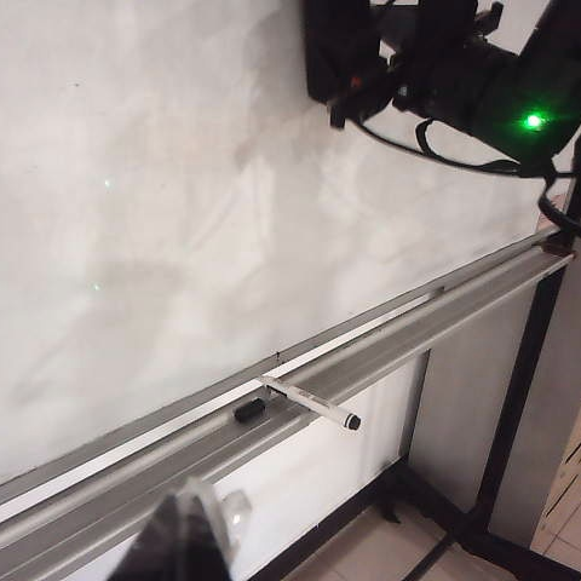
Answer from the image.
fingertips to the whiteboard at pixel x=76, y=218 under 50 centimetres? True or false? True.
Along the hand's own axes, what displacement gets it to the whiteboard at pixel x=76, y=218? Left: 10.3 centimetres, then down: 6.3 centimetres, then forward: 29.8 centimetres.
